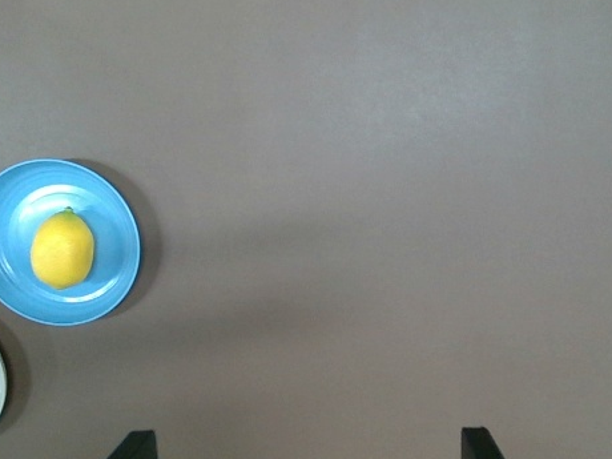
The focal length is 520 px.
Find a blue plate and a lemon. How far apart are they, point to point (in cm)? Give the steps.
Blue plate: at (29, 192), depth ≈ 60.3 cm
Lemon: at (63, 246), depth ≈ 56.0 cm
Difference in the image plane ≈ 9.0 cm
Depth difference = 60.3 − 56.0 = 4.3 cm
Distance = √(difference in the image plane² + depth difference²) = √(9.0² + 4.3²) = 10.0 cm
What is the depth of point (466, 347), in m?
0.648
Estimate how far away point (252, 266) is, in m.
0.628
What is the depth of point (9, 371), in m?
0.654
